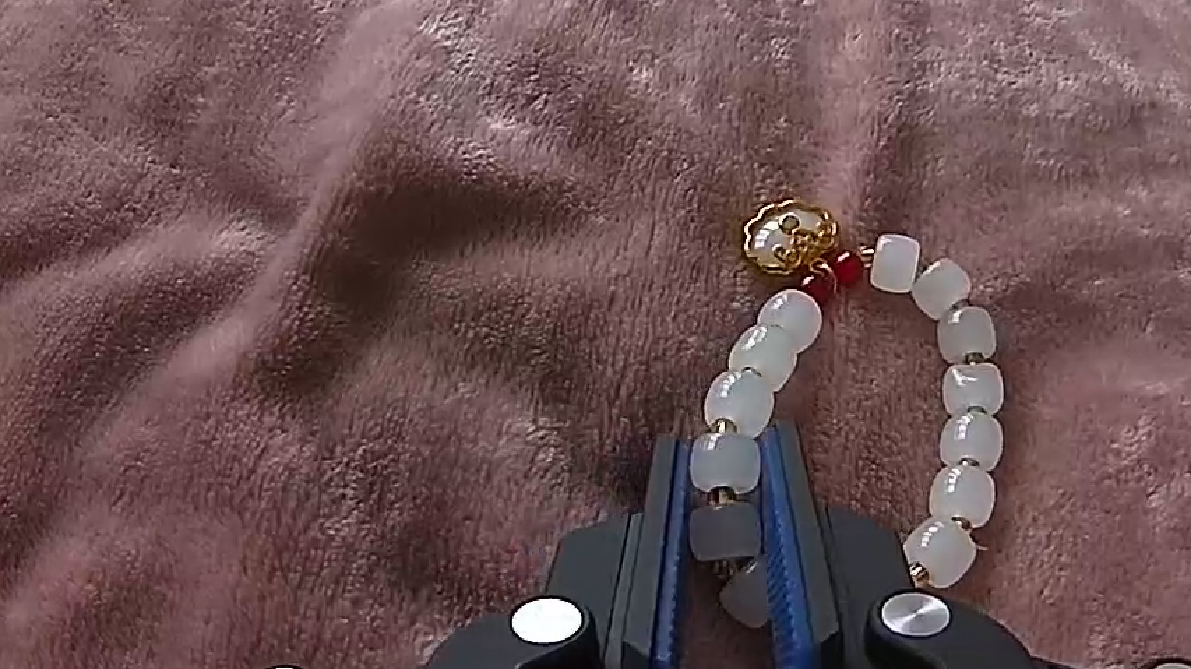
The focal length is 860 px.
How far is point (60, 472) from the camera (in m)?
0.102
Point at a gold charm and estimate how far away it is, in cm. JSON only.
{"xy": [788, 238], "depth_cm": 15.5}
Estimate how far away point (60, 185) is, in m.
0.133
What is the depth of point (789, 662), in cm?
7.8
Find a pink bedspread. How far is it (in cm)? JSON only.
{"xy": [246, 238], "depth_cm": 13.6}
